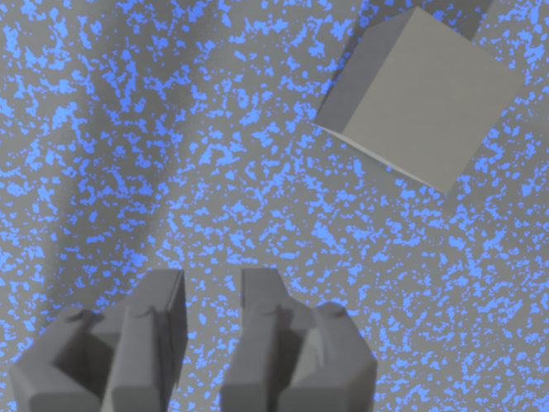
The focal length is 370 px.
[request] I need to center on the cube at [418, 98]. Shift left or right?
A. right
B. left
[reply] A.
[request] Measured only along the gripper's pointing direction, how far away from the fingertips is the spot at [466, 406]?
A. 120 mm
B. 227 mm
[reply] A.
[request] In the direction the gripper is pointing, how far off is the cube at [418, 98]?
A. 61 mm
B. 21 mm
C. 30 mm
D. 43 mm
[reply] A.
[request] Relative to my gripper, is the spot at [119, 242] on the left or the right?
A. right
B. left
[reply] B.
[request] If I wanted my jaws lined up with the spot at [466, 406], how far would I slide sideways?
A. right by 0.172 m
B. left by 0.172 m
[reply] A.
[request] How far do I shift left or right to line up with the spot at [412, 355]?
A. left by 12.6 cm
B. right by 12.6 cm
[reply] B.
